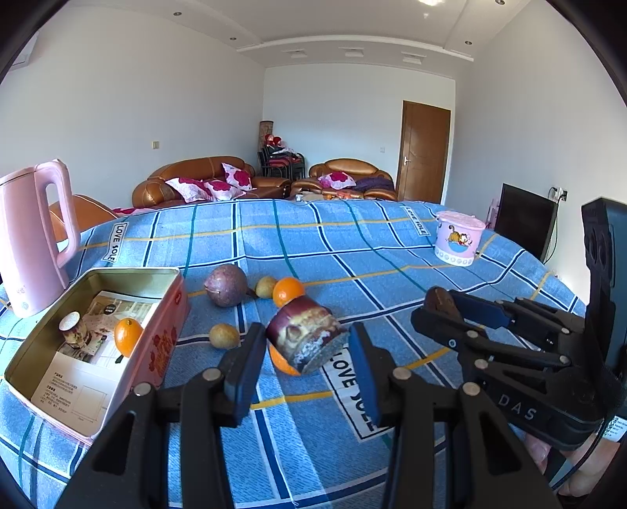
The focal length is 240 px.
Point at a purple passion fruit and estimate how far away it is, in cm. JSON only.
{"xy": [225, 285], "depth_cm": 23.6}
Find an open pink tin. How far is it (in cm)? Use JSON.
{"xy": [173, 333], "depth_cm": 19.4}
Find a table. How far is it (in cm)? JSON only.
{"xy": [353, 243], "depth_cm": 42.7}
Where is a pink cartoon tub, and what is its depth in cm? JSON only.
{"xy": [457, 239], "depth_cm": 36.7}
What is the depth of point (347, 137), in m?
3.744
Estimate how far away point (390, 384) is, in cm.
7.3
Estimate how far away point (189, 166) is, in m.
2.394
